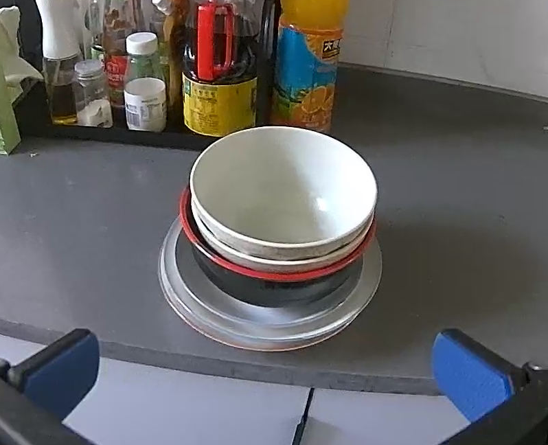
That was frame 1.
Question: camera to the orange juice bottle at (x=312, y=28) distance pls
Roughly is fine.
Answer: 564 millimeters

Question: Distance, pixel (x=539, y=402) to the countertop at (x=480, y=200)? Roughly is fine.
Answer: 592 millimeters

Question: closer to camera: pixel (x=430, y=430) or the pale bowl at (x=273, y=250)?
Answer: the pale bowl at (x=273, y=250)

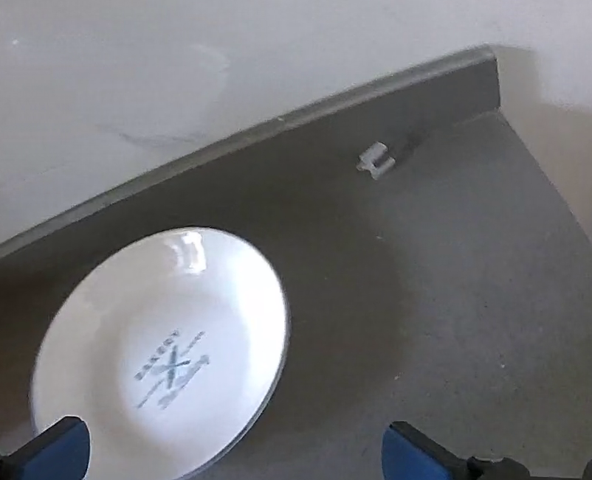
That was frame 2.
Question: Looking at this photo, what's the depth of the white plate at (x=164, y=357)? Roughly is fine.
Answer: 327 millimeters

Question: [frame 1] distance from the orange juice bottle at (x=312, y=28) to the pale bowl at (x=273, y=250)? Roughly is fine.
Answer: 320 millimeters

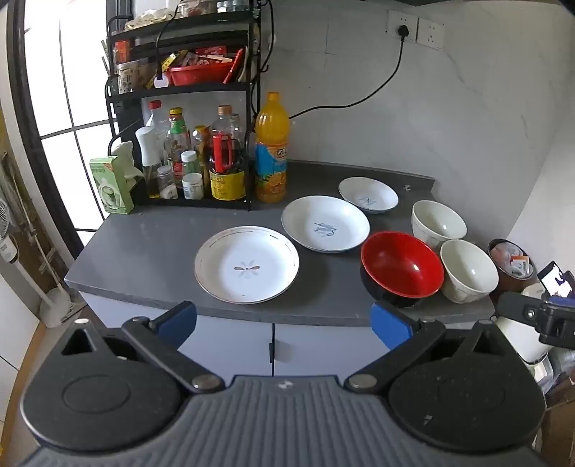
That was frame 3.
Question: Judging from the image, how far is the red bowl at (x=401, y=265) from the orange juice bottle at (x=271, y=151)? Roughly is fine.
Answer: 386 millimeters

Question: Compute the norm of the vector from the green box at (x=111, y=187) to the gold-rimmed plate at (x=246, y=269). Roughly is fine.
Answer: 436 millimeters

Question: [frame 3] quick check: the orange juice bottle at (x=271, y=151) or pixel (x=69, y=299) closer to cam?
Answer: the orange juice bottle at (x=271, y=151)

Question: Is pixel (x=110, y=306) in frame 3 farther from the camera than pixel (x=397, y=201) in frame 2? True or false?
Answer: true

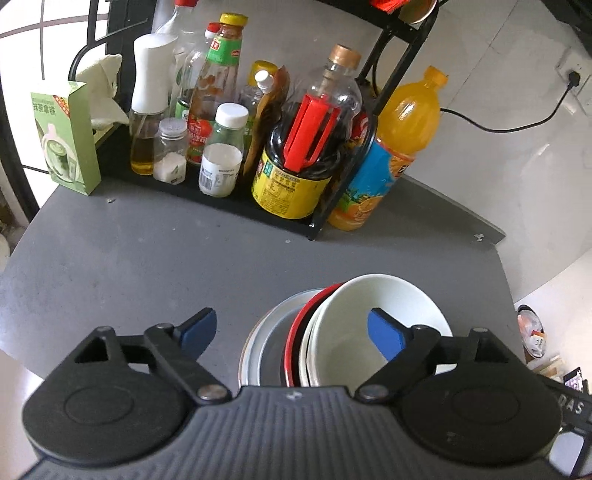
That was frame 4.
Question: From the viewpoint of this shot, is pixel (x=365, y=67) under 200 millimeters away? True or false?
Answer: false

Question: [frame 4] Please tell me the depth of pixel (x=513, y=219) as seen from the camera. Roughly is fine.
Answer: 580 millimeters

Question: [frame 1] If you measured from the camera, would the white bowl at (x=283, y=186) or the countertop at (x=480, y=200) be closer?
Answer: the white bowl

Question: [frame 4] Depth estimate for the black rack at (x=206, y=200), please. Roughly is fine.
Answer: 367 millimeters

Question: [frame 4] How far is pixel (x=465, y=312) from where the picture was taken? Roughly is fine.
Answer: 447 millimeters

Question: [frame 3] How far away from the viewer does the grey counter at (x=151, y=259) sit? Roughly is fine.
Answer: 532 millimeters

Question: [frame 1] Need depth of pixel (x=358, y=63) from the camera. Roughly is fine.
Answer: 775 millimeters

